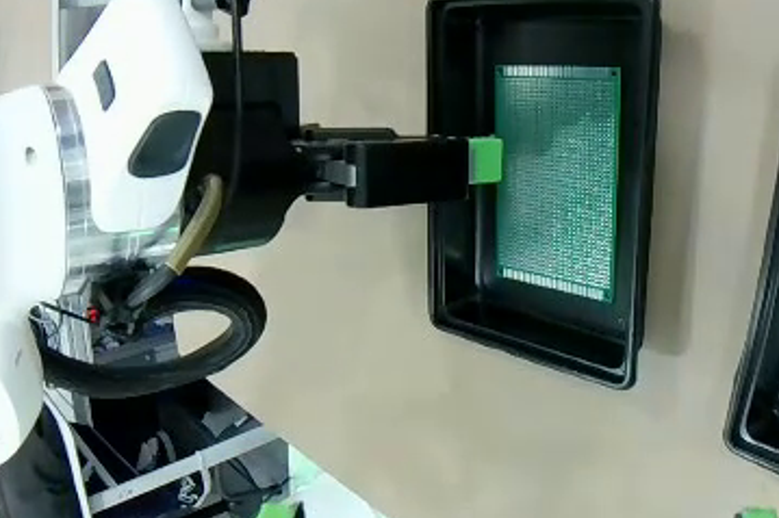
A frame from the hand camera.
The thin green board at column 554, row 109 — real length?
4.7 inches.
